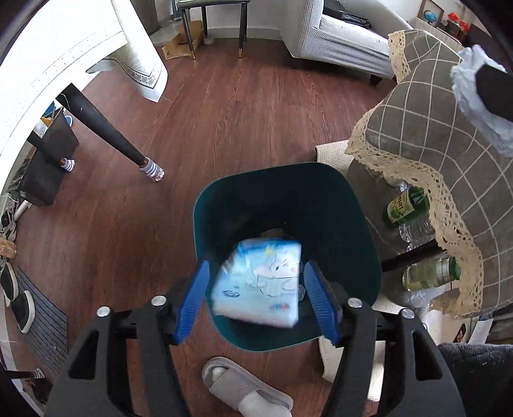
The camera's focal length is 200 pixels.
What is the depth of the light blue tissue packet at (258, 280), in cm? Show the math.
Actual span ≈ 4.6 cm
Edges: (217, 275), (299, 285)
Span in pixels = √((299 - 217)² + (285 - 275)²) = 83 px
Depth = focal length · actual span / span in pixels = 200 · 4.6 / 83 = 11.1 cm
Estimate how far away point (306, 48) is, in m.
0.692
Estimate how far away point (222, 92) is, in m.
0.749
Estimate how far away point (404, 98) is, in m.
0.150
